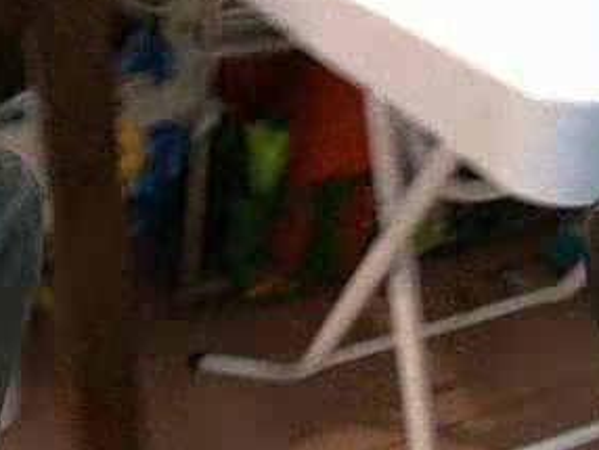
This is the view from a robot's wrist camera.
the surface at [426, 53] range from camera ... 13.2in
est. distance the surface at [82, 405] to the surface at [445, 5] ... 23.9in
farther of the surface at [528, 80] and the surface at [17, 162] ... The surface at [528, 80]
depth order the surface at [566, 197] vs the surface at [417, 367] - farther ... The surface at [417, 367]
